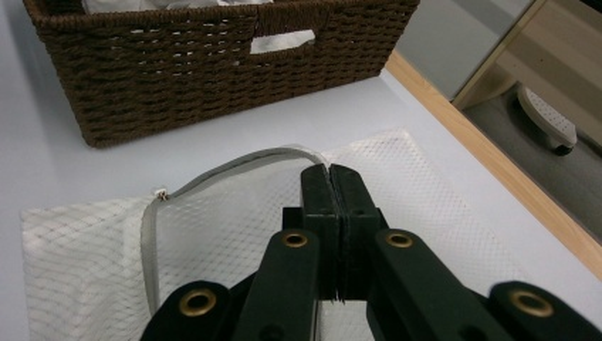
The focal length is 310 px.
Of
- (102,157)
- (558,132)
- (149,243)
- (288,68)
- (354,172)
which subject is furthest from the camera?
(558,132)

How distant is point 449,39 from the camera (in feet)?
4.331

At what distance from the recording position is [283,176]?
0.986 feet

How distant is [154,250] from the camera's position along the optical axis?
22.7 centimetres

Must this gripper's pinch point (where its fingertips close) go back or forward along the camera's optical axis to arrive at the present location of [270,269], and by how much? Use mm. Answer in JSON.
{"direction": "back", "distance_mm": 51}

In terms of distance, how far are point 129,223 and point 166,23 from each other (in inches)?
5.84

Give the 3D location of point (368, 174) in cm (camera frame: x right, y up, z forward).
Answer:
(7.3, -0.4, 33.3)

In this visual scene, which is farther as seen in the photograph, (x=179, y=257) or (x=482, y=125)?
(x=482, y=125)

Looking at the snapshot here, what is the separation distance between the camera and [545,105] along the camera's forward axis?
5.072 feet

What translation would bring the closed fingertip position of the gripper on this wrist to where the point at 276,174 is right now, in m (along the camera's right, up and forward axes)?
(-0.032, 0.003, 0.188)

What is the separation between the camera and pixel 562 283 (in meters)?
0.312

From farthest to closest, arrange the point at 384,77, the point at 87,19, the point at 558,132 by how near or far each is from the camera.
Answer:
the point at 558,132 > the point at 384,77 > the point at 87,19

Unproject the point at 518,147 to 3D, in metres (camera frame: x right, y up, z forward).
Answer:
(1.052, 0.111, 1.473)

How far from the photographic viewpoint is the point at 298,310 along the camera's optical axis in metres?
0.051

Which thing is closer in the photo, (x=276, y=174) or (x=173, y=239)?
(x=173, y=239)

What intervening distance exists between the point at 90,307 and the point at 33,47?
288 mm

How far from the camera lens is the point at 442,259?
0.957ft

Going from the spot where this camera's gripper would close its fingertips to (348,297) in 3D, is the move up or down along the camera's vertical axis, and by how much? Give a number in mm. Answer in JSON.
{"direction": "down", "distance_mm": 27}

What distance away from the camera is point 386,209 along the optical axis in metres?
0.310

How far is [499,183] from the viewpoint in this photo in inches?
14.86

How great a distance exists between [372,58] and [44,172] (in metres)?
0.373

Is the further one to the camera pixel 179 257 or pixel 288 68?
pixel 288 68

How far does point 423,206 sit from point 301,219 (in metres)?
0.268

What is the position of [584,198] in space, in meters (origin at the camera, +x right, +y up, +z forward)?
(1.272, -0.126, 1.373)

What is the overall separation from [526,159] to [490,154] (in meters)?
1.265

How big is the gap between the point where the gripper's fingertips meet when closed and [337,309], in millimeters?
165

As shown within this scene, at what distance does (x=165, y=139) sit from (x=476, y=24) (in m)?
1.362
